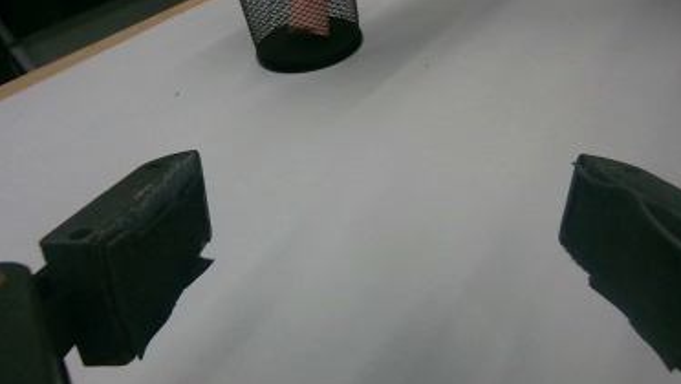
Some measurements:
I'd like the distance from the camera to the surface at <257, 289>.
That's 0.162 m.

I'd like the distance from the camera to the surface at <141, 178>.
That's 0.085 m.

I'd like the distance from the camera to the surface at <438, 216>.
That's 0.172 m.

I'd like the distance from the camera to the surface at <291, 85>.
That's 0.274 m.

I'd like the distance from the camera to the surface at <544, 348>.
That's 0.127 m.

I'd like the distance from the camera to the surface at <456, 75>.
That's 0.248 m.

